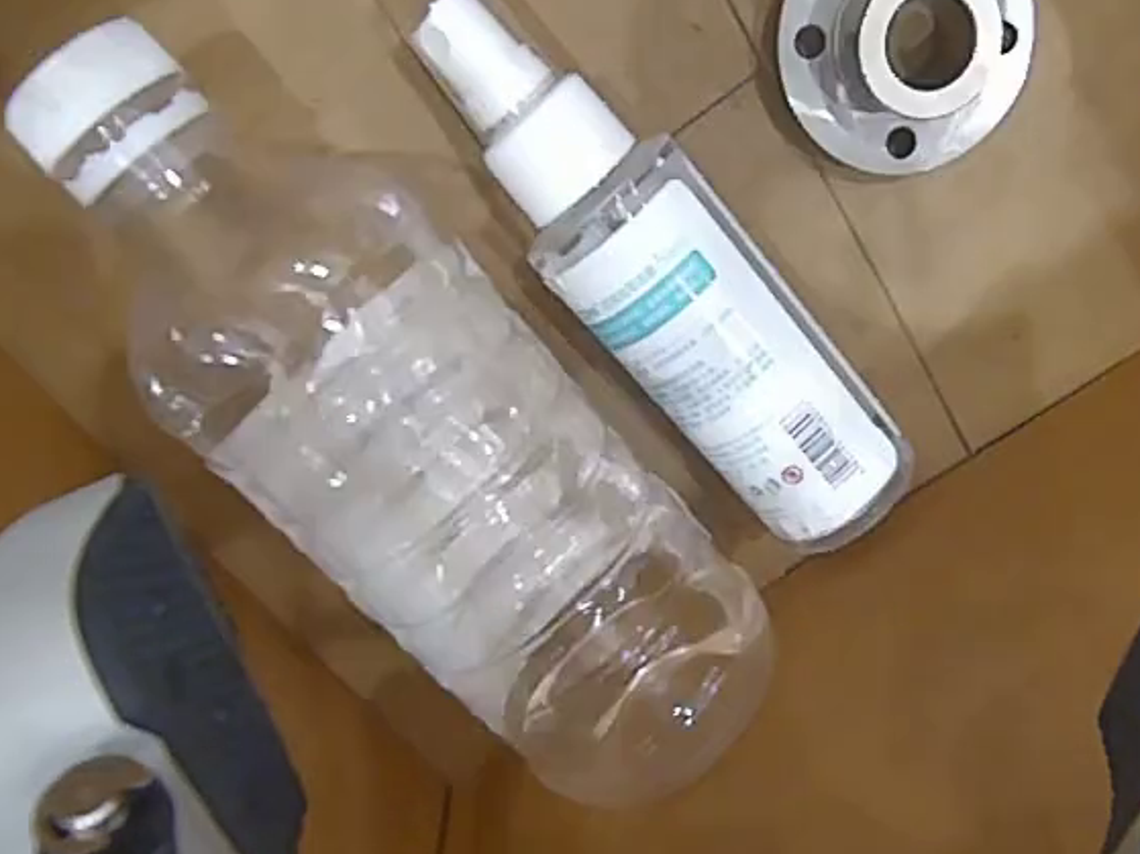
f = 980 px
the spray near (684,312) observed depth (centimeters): 20.1
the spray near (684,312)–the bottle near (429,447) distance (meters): 0.059
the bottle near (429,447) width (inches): 2.7
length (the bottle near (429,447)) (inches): 7.6
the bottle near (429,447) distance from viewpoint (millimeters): 197
